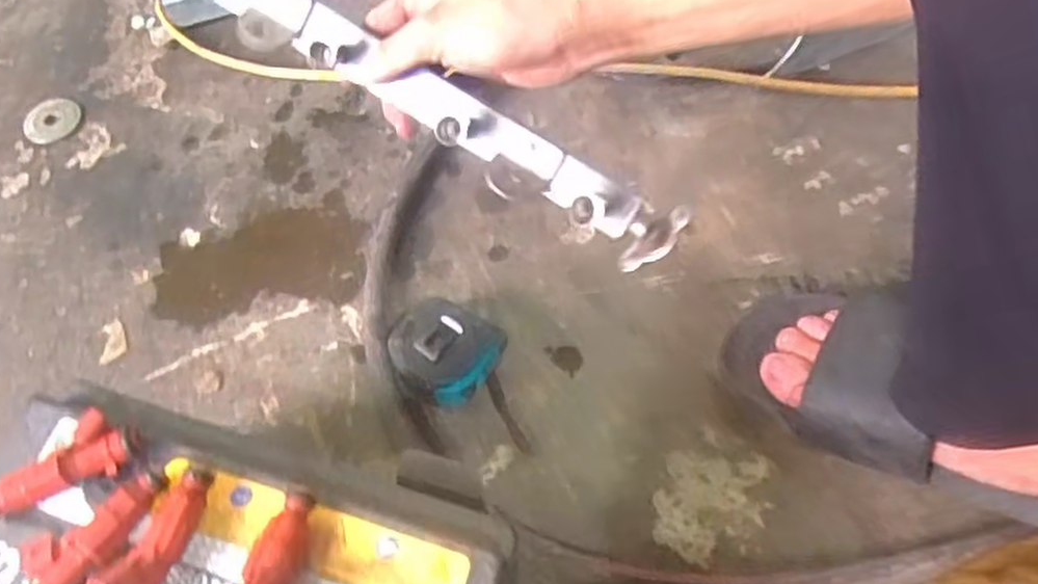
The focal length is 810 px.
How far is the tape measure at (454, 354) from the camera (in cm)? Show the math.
Endpoints: (402, 314), (486, 384)
Real size ≈ 7.6 cm
Apparent size = sqrt((486 - 402)^2 + (384 - 314)^2) = 109 px
Depth = focal length * real size / apparent size = 810 * 7.6 / 109 = 56.5 cm
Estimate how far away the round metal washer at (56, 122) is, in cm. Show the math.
Endpoints: (22, 122), (82, 122)
Real size ≈ 5.4 cm
Apparent size = 82 - 22 = 60 px
Depth = focal length * real size / apparent size = 810 * 5.4 / 60 = 72.9 cm
